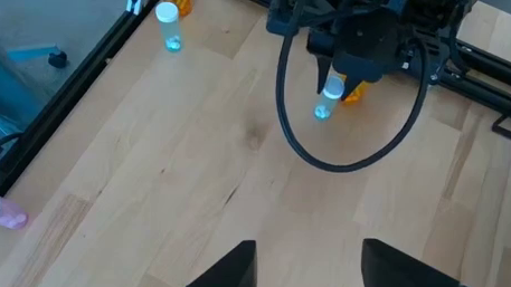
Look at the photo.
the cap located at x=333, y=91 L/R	Right
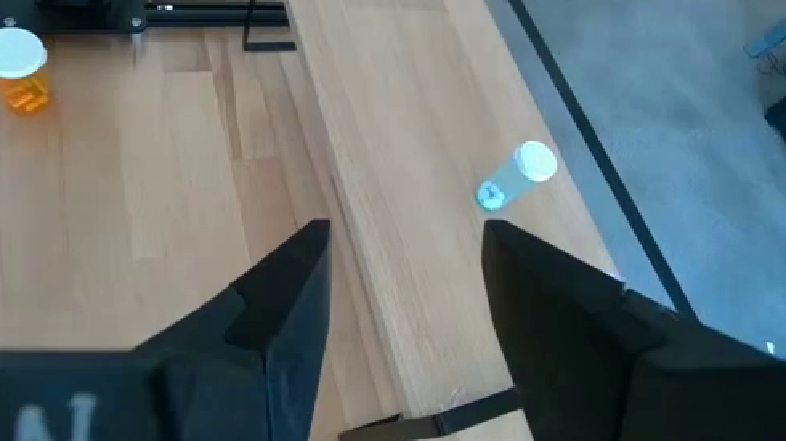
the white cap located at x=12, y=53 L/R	Left
